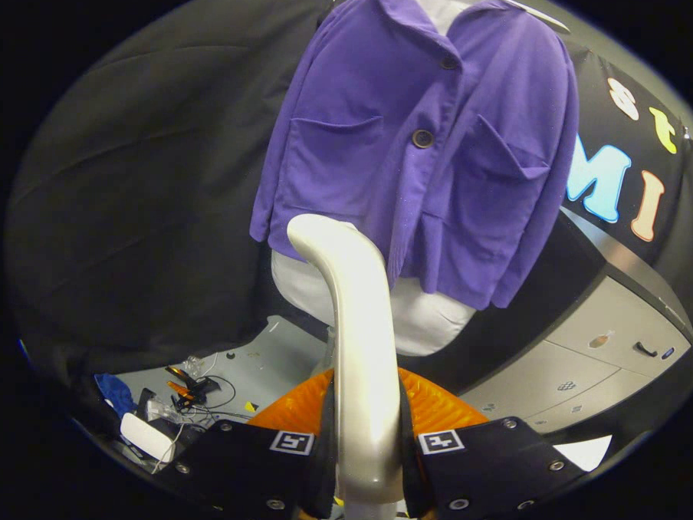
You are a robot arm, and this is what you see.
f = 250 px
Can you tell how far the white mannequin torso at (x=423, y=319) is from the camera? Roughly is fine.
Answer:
0.32 meters
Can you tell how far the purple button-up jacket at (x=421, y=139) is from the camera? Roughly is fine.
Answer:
0.21 meters
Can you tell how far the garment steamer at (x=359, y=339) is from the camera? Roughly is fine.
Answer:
0.11 meters
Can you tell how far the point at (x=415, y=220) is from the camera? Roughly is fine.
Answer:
0.22 meters
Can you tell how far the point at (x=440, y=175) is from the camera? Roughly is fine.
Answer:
0.22 meters
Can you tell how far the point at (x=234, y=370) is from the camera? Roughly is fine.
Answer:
1.23 meters
